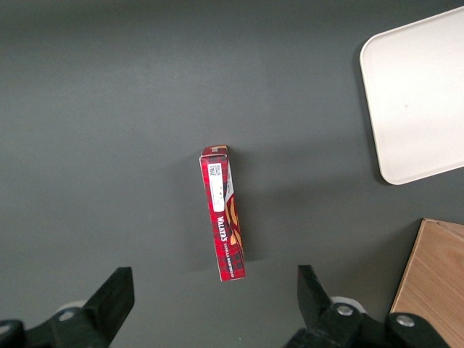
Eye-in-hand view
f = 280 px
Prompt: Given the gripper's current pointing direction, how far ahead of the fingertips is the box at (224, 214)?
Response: 27 centimeters

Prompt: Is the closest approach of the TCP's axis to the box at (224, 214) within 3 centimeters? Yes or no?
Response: no

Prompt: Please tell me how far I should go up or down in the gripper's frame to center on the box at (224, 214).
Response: 5 centimeters down

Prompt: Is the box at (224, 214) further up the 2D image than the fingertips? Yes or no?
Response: yes

